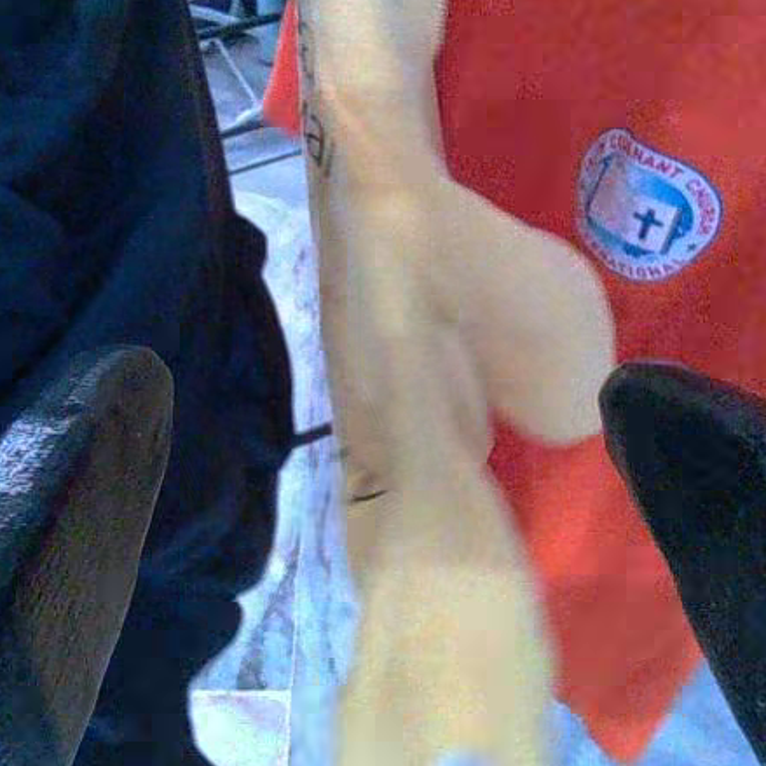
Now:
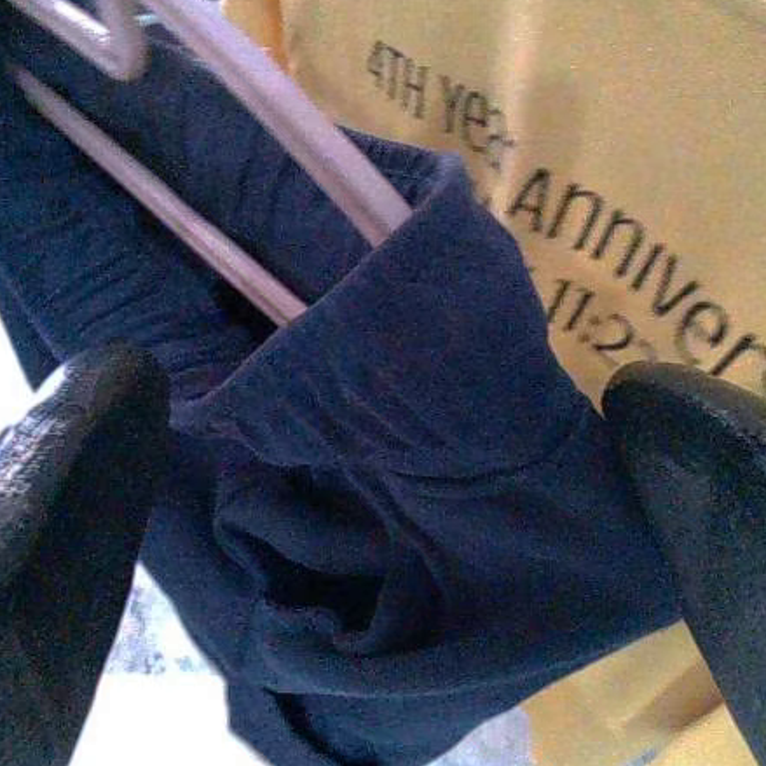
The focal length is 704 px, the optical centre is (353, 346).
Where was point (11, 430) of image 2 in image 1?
on the gripper
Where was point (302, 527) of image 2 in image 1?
out of view
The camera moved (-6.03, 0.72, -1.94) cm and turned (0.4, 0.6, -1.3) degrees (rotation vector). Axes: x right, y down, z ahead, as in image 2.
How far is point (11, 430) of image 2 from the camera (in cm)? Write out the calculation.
In image 1: it moves with the camera, so can't triangulate
Estimated depth ≈ 7.3 cm
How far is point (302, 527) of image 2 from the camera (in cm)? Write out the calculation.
In image 1: out of view, so can't triangulate
Estimated depth ≈ 14.7 cm
